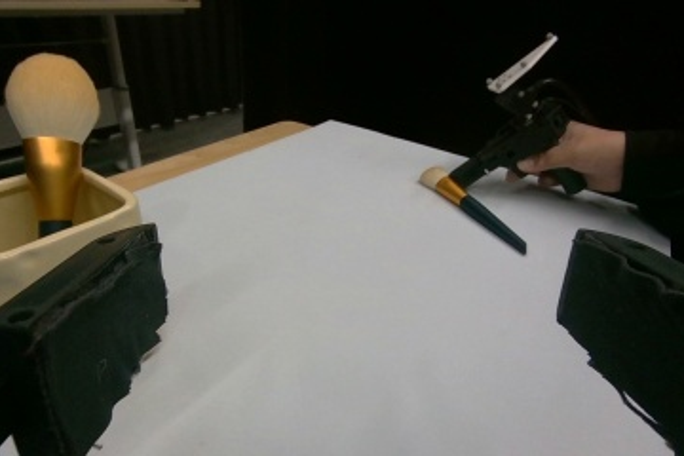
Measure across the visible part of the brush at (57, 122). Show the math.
Real span ≈ 8.1 cm
Endpoints: (40, 53), (75, 195)
Span in pixels = √((75 - 40)² + (195 - 53)²) = 146 px
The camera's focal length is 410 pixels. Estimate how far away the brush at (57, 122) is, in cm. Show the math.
Distance = focal length × real span / span in pixels = 410 × 8.1 / 146 = 22.7 cm
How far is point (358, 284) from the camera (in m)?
0.345
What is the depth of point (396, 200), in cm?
47.8
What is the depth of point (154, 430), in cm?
22.5
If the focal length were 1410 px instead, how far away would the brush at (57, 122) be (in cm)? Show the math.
Distance = focal length × real span / span in pixels = 1410 × 8.1 / 146 = 78.2 cm
